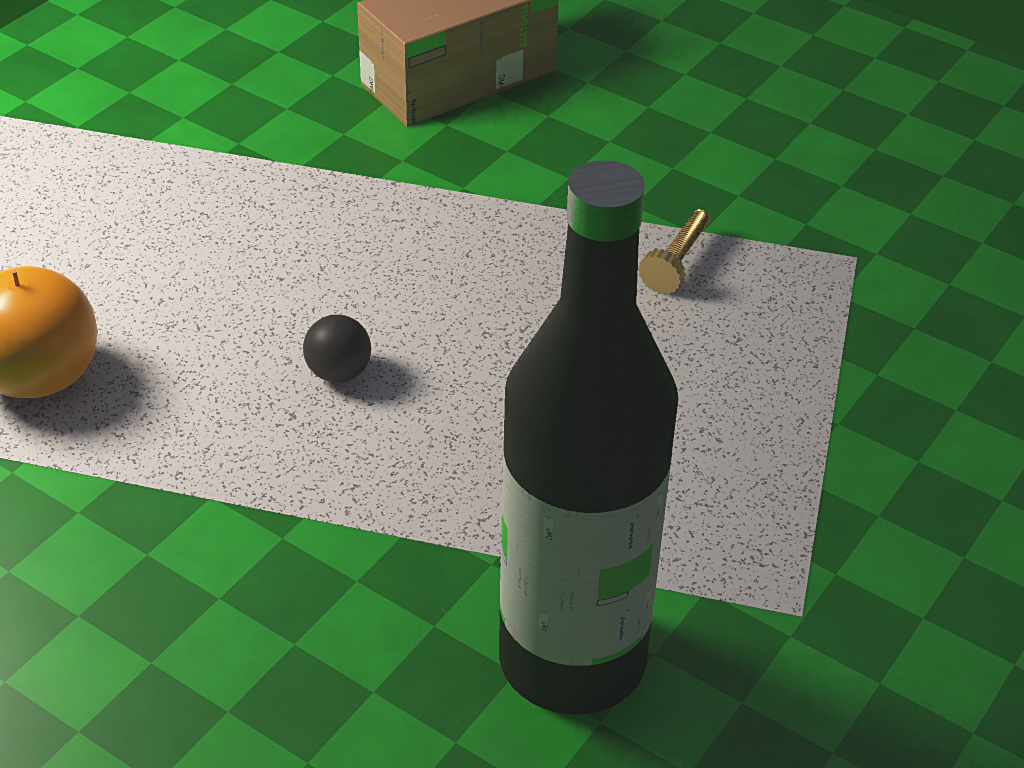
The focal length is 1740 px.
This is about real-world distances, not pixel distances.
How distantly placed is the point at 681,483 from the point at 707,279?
0.178 m

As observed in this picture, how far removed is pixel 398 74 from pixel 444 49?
0.036 m

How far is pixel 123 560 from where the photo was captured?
93.0 cm

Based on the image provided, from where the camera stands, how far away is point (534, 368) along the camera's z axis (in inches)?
29.09

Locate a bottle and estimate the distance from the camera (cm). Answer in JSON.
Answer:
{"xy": [586, 466], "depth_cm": 74.0}

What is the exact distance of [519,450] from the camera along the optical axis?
0.757 metres

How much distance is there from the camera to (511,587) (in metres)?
0.826

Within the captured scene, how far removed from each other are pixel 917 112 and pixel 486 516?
0.493 metres

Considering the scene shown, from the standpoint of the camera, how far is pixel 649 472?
0.757 m

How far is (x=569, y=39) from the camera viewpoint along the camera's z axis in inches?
51.16

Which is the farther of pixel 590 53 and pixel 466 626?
pixel 590 53

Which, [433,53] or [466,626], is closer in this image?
[466,626]

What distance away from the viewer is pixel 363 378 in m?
1.034

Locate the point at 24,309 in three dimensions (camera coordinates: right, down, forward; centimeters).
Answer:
(-27.1, -4.1, 97.0)

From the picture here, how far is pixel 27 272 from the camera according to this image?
990mm

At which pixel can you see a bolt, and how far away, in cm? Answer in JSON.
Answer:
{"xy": [668, 262], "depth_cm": 107.4}

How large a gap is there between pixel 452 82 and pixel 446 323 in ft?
0.740

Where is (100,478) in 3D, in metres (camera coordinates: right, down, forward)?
(-0.229, 0.053, 0.972)

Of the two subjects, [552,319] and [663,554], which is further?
[663,554]
